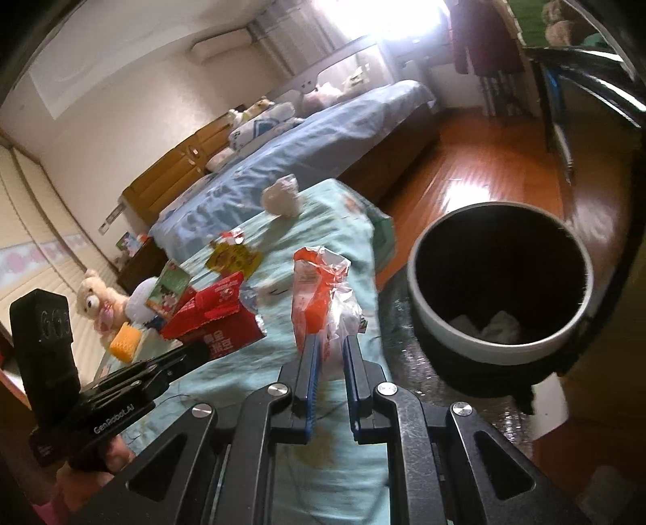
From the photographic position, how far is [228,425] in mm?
61

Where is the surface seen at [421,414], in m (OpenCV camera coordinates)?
(0.028, 0.041, 0.062)

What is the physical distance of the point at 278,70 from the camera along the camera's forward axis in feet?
8.127

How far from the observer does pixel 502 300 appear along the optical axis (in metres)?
0.292

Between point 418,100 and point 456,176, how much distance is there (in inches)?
24.06

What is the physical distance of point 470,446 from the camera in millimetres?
46

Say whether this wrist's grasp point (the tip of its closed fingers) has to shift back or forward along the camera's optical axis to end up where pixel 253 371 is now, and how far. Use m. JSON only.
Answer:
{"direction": "forward", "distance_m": 0.075}

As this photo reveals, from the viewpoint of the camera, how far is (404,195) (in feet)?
3.908

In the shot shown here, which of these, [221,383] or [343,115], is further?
[343,115]

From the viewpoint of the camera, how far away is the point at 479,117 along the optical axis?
61.30 inches

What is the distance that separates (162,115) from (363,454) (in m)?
3.210

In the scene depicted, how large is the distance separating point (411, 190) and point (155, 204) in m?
2.379

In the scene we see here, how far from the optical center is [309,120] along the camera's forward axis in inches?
62.26

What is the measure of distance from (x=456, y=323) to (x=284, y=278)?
23.8cm

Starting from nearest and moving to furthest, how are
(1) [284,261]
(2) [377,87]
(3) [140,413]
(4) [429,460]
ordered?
(4) [429,460] < (3) [140,413] < (1) [284,261] < (2) [377,87]

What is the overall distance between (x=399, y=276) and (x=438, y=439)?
54.6 centimetres

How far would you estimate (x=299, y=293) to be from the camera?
143 millimetres

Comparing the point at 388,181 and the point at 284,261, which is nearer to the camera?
the point at 284,261

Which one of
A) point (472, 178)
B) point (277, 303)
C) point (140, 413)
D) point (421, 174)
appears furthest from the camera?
point (421, 174)

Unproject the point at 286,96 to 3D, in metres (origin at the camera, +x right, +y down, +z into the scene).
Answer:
(-0.409, -1.816, 2.001)

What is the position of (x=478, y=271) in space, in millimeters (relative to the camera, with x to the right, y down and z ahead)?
(204, -8, 292)

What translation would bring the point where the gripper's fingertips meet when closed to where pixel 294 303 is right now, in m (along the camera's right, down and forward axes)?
(-0.020, -0.021, 0.015)

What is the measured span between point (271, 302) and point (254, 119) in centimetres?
191.7

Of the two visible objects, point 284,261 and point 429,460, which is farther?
point 284,261

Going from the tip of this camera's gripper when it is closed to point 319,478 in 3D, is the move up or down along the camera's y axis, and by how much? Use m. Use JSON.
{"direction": "down", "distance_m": 0.085}

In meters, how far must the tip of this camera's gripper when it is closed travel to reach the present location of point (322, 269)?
0.044

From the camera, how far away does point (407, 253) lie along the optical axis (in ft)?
2.968
